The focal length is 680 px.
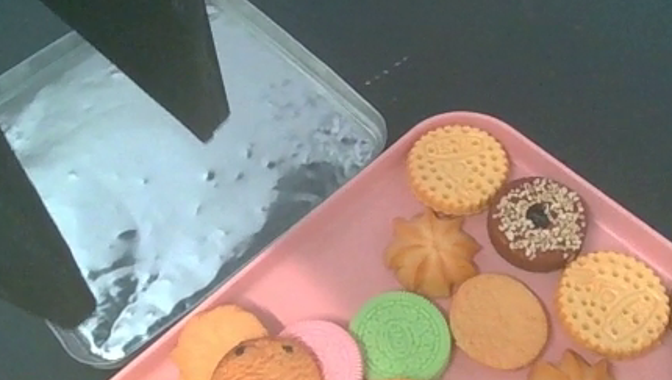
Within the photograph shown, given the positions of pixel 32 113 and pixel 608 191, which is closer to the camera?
pixel 608 191

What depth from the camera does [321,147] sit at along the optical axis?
13.65 inches

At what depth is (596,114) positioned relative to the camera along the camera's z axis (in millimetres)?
349

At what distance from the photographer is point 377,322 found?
0.939ft

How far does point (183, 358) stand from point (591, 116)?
0.23 metres

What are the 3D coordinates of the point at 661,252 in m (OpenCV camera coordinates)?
(0.144, 0.028, 0.295)

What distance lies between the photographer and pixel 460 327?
28.3cm

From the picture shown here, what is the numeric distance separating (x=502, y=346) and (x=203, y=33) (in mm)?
176

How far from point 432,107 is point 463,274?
0.335ft

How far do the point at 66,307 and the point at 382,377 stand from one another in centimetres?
15.8

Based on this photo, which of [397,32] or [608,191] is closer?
[608,191]

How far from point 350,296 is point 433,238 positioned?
0.148ft

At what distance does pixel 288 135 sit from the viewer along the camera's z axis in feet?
1.16

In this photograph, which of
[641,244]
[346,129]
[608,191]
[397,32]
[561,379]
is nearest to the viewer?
[561,379]

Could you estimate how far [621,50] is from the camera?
372mm

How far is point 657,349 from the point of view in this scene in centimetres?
27.9

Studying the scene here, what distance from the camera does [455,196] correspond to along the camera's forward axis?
31.3cm

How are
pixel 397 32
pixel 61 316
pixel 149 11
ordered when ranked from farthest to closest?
pixel 397 32, pixel 149 11, pixel 61 316

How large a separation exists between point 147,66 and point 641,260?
0.23 meters

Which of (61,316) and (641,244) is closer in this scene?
(61,316)

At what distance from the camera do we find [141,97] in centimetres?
37.2

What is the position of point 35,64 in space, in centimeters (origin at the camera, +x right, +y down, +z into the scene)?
(-17.0, -7.1, 38.5)

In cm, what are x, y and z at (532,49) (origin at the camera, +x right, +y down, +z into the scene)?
(10.9, -7.8, 37.6)
